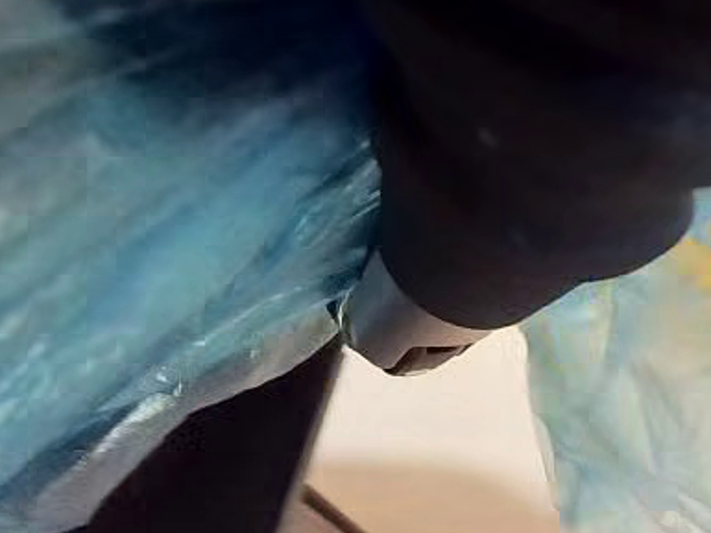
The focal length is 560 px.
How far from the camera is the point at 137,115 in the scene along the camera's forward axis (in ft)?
0.32

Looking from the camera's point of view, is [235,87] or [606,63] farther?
[235,87]

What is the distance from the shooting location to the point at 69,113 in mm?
98

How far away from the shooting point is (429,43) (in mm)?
71

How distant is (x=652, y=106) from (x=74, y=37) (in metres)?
0.09

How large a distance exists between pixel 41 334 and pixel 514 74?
0.329 ft

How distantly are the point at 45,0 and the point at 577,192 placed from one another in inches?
3.38

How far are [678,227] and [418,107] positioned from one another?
5.4cm

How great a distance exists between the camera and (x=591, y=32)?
6.0 cm

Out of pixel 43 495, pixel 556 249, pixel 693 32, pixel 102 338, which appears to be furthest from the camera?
pixel 43 495

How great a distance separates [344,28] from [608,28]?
51mm

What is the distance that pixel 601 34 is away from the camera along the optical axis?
0.06 metres

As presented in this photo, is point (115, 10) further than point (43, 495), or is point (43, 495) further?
point (43, 495)

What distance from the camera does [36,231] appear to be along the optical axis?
0.10 m

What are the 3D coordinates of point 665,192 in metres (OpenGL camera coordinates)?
(0.045, 0.011, -0.077)

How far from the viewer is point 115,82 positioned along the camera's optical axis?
0.10m

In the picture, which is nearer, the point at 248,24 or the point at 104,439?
the point at 248,24

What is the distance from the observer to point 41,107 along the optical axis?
9.7 centimetres

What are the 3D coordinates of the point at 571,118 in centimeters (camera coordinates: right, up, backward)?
(2.7, 1.8, -6.7)

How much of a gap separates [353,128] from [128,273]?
55 mm

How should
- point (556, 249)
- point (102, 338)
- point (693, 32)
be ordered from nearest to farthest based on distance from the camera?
point (693, 32) → point (556, 249) → point (102, 338)

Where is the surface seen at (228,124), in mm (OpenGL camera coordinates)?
(-23, 26, -102)

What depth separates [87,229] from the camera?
0.11 metres
